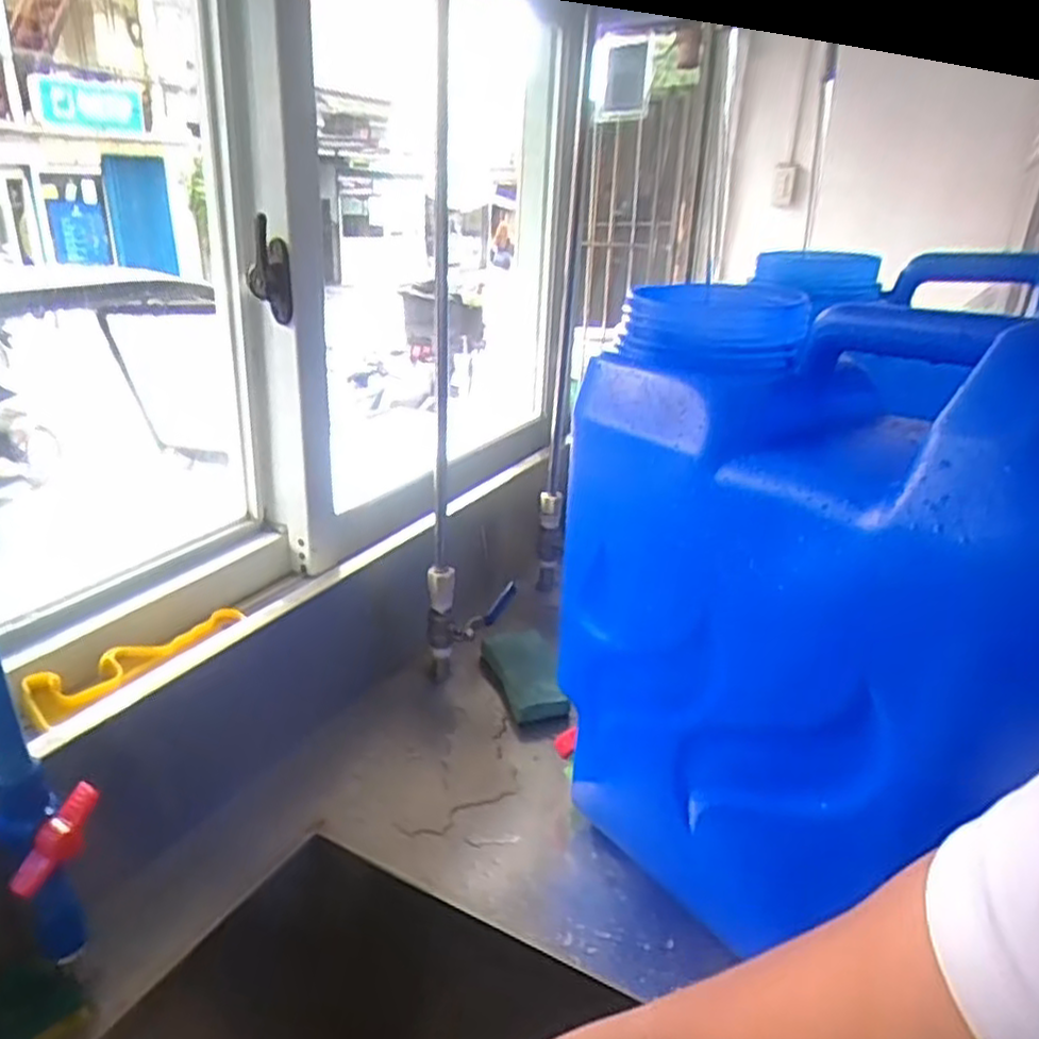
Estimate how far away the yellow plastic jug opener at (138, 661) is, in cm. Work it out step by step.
Endpoints: (28, 724), (236, 608)
True size: about 19.7 cm
Size in pixels = sqrt((236 - 28)^2 + (724 - 608)^2) = 238 px
Focal length: about 790 px
Distance = focal length * true size / size in pixels = 790 * 19.7 / 238 = 65.4 cm
